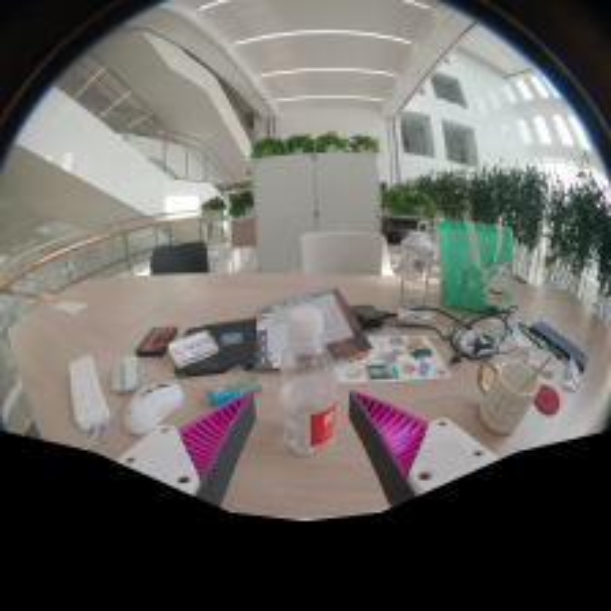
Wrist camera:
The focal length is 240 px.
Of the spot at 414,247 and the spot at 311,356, the spot at 414,247 is higher.
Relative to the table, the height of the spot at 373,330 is 0.000 m.
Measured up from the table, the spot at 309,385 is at 0.114 m.
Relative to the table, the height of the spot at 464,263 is 0.140 m.
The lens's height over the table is 0.255 m.
